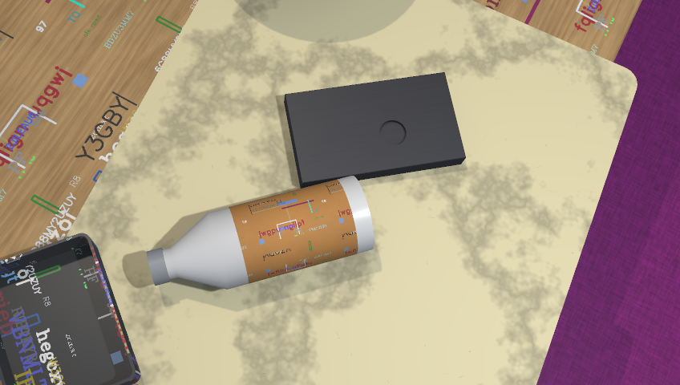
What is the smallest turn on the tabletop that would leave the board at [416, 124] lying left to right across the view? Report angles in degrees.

11

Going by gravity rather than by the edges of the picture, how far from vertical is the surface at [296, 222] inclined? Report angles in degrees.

87

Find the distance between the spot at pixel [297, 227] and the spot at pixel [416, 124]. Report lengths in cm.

16.8

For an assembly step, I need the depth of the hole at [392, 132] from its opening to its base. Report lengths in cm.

0.4

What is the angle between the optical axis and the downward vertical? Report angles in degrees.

18

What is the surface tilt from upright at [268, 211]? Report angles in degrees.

64

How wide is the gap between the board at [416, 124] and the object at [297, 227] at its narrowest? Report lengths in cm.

0.8

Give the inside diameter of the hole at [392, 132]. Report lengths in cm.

2.5

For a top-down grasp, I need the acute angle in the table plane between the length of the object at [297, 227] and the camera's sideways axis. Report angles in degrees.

17

